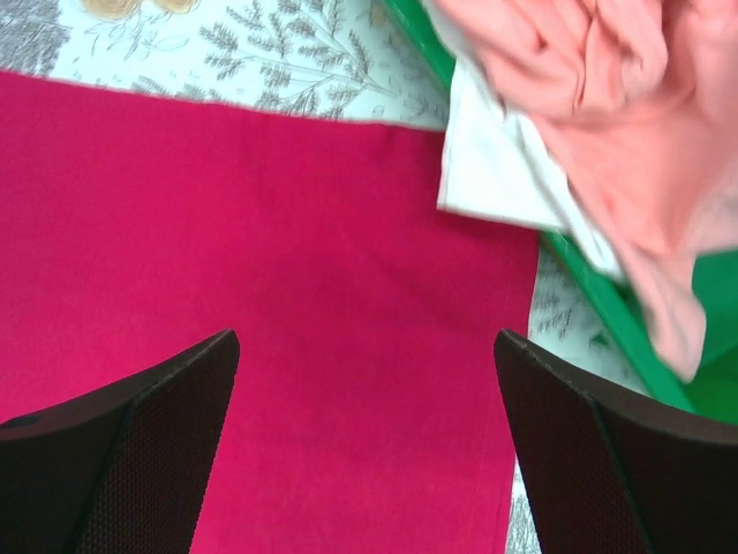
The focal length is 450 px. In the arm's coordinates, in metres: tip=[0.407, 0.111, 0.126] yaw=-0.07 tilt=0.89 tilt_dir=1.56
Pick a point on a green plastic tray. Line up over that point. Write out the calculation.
Green plastic tray: pixel (710, 395)
Where the gripper would land: (381, 319)
Error right in the image ≈ 0.157 m
Error up in the image ≈ -0.031 m
Image right, in the arm's axes = (cos(yaw), sin(yaw)) = (cos(-0.07), sin(-0.07)) = (0.998, -0.070)
Image up, in the arm's axes = (-sin(yaw), cos(yaw)) = (0.070, 0.998)
Move = error right * image right + error up * image up = 0.157 * (0.998, -0.070) + (-0.031) * (0.070, 0.998) = (0.155, -0.042) m
Goal = tip + move = (0.407, 0.111) + (0.155, -0.042) = (0.562, 0.069) m
Distance to move = sqrt(0.155^2 + (-0.042)^2) = 0.161 m
Lined up already (within 0.02 m)? 0.161 >= 0.02, so no
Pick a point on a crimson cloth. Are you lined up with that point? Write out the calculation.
Crimson cloth: pixel (165, 224)
Where the gripper would land: (381, 319)
Error right in the image ≈ -0.127 m
Error up in the image ≈ 0.055 m
Image right, in the arm's axes = (cos(yaw), sin(yaw)) = (cos(-0.07), sin(-0.07)) = (0.998, -0.070)
Image up, in the arm's axes = (-sin(yaw), cos(yaw)) = (0.070, 0.998)
Move = error right * image right + error up * image up = -0.127 * (0.998, -0.070) + 0.055 * (0.070, 0.998) = (-0.123, 0.064) m
Goal = tip + move = (0.407, 0.111) + (-0.123, 0.064) = (0.284, 0.175) m
Distance to move = sqrt((-0.123)^2 + 0.064^2) = 0.139 m
Lined up (within 0.02 m)? 0.139 >= 0.02, so no
